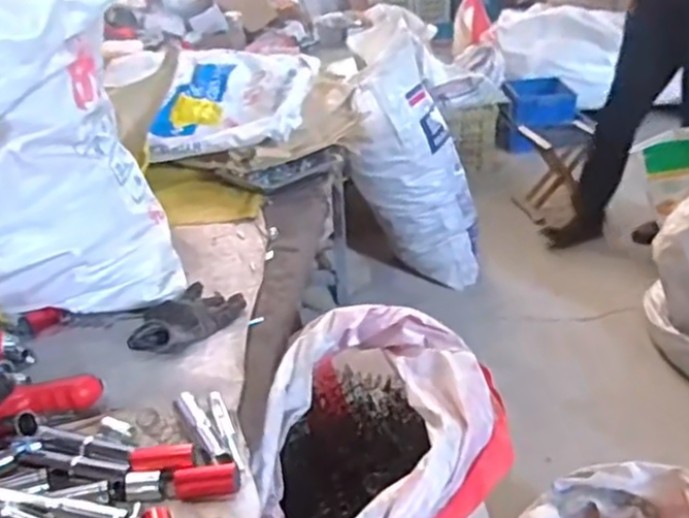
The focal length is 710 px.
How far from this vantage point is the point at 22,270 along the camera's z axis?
991 millimetres

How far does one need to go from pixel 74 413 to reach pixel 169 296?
0.266 metres

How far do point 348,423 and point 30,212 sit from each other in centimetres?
56.9

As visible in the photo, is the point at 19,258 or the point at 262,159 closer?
the point at 19,258

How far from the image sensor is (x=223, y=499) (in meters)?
0.681

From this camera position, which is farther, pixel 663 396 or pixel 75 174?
pixel 663 396

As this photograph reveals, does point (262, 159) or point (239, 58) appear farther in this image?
point (239, 58)

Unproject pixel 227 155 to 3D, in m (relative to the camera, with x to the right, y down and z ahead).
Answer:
(-0.266, -0.227, 1.642)

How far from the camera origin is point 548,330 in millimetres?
2143

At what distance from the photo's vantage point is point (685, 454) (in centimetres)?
158.7

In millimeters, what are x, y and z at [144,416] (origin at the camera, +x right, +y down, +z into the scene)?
(-231, 183, 801)

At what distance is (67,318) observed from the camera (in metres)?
1.050

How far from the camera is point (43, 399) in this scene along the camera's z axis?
81.3 cm

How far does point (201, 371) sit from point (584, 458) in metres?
1.120

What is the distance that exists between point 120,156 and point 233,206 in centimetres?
35.1

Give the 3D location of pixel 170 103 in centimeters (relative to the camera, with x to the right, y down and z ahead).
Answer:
(-42.7, -37.1, 178.8)

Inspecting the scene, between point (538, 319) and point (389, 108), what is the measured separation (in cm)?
79.8

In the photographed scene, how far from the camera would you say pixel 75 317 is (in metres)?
1.054

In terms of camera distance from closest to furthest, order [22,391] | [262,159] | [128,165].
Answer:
1. [22,391]
2. [128,165]
3. [262,159]

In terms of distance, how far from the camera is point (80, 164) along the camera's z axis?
1.016 m

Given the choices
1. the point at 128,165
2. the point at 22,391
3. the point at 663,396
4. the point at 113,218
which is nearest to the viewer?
the point at 22,391

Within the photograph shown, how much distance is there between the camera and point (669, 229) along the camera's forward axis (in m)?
2.016

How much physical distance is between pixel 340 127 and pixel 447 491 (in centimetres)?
129.2
